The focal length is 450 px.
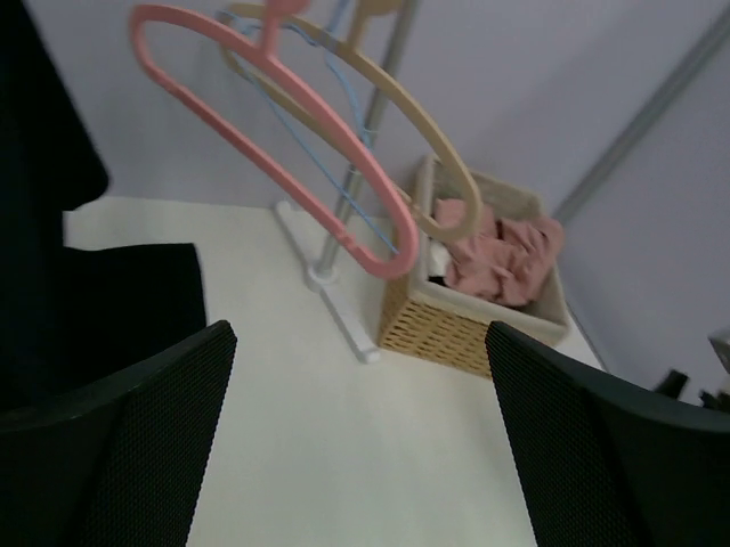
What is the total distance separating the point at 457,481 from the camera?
0.64m

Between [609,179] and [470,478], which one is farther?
[609,179]

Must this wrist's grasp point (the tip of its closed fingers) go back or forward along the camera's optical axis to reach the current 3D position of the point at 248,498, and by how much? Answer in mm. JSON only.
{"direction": "forward", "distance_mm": 390}

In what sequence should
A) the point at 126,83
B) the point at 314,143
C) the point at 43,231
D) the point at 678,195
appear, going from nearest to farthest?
the point at 43,231 < the point at 126,83 < the point at 314,143 < the point at 678,195

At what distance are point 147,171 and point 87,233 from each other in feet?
0.46

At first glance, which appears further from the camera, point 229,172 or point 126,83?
point 229,172

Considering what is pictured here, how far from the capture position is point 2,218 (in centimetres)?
35.7

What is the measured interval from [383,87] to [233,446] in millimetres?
470

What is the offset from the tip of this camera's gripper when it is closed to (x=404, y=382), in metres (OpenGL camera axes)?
(0.063, -0.151, -0.572)

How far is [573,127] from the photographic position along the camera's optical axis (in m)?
0.90

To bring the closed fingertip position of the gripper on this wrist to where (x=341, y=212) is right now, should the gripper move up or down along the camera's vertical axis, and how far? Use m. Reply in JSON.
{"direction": "up", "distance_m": 0.116}

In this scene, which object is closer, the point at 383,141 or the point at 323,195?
the point at 383,141

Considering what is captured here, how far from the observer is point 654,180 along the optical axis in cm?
89.2

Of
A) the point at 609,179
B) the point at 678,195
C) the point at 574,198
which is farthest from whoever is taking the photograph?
the point at 574,198

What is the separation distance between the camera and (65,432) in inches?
2.71

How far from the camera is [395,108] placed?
770mm

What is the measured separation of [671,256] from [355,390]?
26.41 inches

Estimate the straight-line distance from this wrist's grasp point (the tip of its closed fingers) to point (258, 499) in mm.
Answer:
486

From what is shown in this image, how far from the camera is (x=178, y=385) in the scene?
0.11 m

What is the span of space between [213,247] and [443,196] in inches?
18.01

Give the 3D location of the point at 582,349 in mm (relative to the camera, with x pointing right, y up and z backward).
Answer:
(447, -149, -916)

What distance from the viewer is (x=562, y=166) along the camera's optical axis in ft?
3.22

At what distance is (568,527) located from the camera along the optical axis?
0.09 meters

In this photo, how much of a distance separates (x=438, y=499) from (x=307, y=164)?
1.953 ft

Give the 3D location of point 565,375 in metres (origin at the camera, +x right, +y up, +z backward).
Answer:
(0.044, -0.022, -0.097)

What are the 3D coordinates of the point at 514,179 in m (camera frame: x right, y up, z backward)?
(0.328, 0.217, -0.980)

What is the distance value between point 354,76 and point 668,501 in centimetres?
73.6
